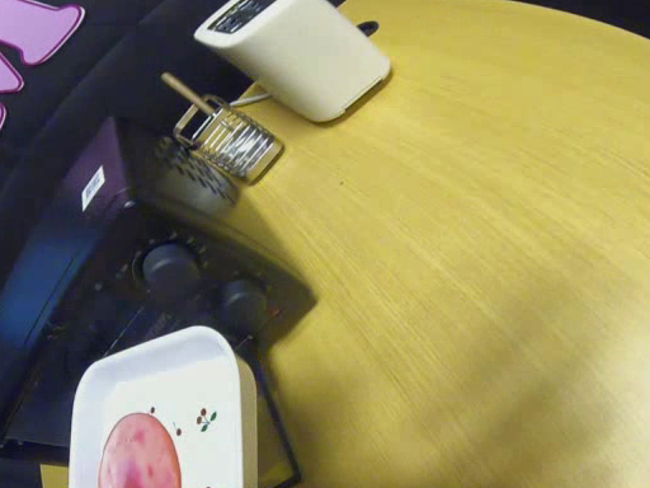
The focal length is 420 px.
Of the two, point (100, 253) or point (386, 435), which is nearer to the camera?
point (100, 253)

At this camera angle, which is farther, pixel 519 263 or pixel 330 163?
pixel 330 163

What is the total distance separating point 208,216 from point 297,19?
24.0 centimetres

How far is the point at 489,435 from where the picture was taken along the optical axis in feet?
0.739

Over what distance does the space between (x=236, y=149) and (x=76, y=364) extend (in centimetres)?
33.3

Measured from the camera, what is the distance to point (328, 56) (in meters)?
0.372

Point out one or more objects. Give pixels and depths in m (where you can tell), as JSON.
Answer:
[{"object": "black toaster oven", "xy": [136, 286], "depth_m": 0.239}, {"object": "wire rack", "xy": [229, 140]}, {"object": "tabletop", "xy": [542, 286], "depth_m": 0.251}, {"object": "white toaster", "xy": [301, 50], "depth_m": 0.358}, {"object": "white plate", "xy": [207, 379]}]

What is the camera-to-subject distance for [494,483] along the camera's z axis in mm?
206

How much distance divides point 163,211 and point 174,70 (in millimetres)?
595

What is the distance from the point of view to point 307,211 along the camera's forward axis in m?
0.422

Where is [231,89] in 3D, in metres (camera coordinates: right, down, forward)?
(-0.163, -0.353, 0.750)

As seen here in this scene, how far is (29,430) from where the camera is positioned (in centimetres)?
26.4

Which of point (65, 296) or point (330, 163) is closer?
point (65, 296)

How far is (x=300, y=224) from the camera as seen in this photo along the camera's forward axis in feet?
1.378

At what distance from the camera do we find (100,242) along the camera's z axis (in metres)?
0.214

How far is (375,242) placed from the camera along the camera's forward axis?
1.161 feet

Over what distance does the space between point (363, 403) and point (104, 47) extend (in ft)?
2.416

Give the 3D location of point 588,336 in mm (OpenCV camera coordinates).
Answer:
(169, 53, 218)
